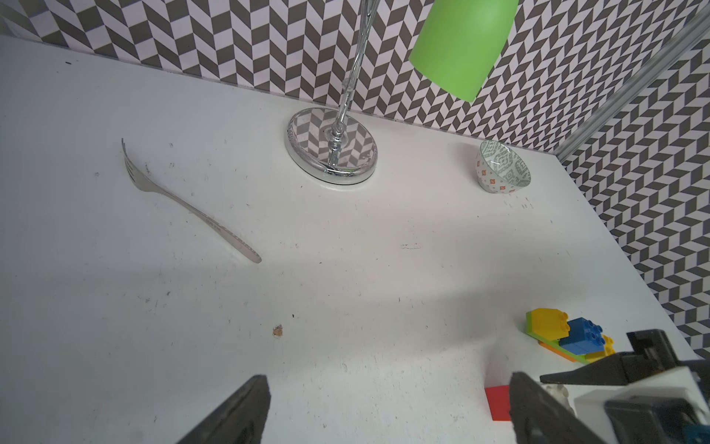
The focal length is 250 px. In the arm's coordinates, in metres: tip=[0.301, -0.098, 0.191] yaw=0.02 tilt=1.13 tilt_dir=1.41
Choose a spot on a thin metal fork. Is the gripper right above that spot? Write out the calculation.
Thin metal fork: at (144, 184)
Spot straight below the gripper: (309, 406)
Offset right in the image ≈ -0.201 m
Offset up in the image ≈ 0.182 m
Image right, in the arm's axes = (cos(yaw), sin(yaw)) = (cos(0.02), sin(0.02)) = (1.000, 0.020)
Image up, in the arm's axes = (-sin(yaw), cos(yaw)) = (-0.020, 1.000)
Move = offset right × image right + offset up × image up = -0.201 × (1.000, 0.020) + 0.182 × (-0.020, 1.000) = (-0.205, 0.178) m
New position = tip + move = (0.301, -0.098) + (-0.205, 0.178) = (0.096, 0.080) m
Distance to move = √((-0.205)² + 0.178²) = 0.271 m
Lined up (within 0.02 m)? 0.271 ≥ 0.02, so no
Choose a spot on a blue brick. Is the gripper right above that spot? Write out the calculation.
Blue brick: at (585, 341)
Spot straight below the gripper: (309, 406)
Offset right in the image ≈ 0.331 m
Offset up in the image ≈ 0.068 m
Image right, in the arm's axes = (cos(yaw), sin(yaw)) = (cos(0.02), sin(0.02)) = (1.000, 0.020)
Image up, in the arm's axes = (-sin(yaw), cos(yaw)) = (-0.020, 1.000)
Move = offset right × image right + offset up × image up = 0.331 × (1.000, 0.020) + 0.068 × (-0.020, 1.000) = (0.330, 0.075) m
New position = tip + move = (0.301, -0.098) + (0.330, 0.075) = (0.631, -0.023) m
Distance to move = √(0.330² + 0.075²) = 0.338 m
Lined up (within 0.02 m)? 0.338 ≥ 0.02, so no
